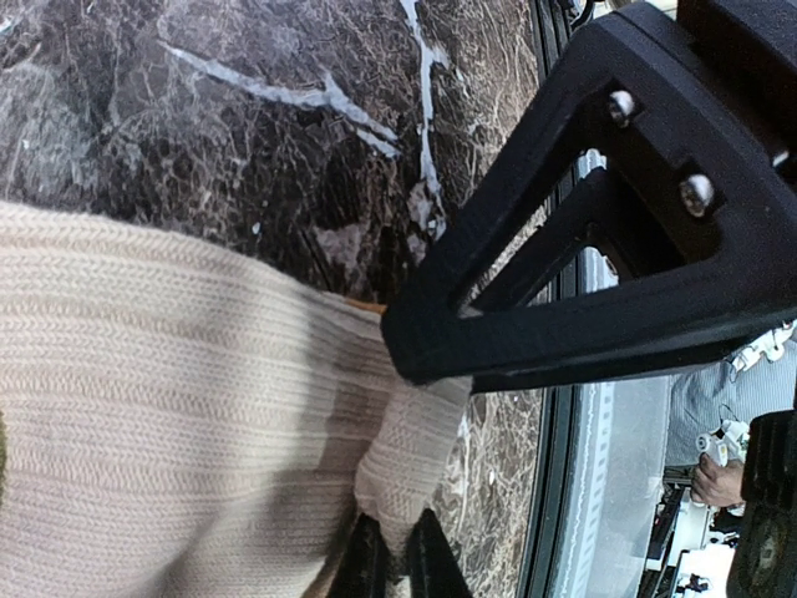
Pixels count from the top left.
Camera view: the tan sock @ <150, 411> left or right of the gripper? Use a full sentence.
Compared with the jaws, the tan sock @ <150, 411> is off to the left.
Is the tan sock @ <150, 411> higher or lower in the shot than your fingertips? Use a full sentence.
In the shot, the tan sock @ <150, 411> appears higher than the fingertips.
